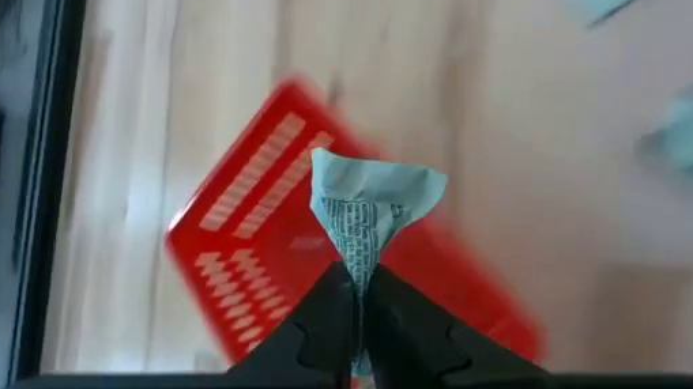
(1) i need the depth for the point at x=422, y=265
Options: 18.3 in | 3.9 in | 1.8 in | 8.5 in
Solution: 8.5 in
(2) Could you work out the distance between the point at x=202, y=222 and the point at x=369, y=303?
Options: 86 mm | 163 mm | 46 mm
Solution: 163 mm
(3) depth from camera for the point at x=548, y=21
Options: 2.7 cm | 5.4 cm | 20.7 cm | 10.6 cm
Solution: 20.7 cm
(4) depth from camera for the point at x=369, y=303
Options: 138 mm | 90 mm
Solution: 90 mm
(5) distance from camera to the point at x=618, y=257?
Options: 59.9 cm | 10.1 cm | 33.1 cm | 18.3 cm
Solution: 18.3 cm
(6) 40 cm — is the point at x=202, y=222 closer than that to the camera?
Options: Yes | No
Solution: Yes
